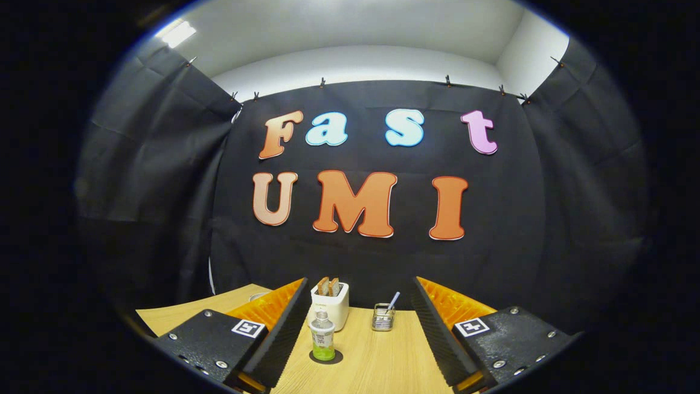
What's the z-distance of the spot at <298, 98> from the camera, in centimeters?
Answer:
It's about 113.1 centimeters away.
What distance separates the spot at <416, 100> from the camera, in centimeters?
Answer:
Approximately 90.7 centimeters.
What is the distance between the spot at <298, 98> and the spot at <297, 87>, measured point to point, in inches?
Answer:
The distance is about 7.1 inches.
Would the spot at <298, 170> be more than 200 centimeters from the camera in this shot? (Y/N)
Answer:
N.
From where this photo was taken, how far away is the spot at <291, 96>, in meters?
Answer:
About 1.156 meters.
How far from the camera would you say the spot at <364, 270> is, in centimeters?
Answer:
Estimated at 74.8 centimeters.
